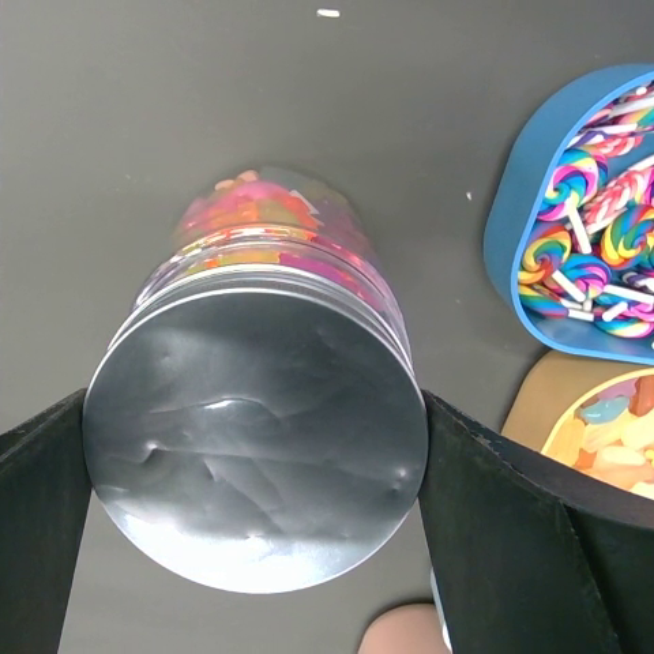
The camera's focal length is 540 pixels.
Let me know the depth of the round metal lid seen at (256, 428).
12.3 cm

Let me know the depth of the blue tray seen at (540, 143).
18.4 cm

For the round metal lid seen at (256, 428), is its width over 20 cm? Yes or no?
no

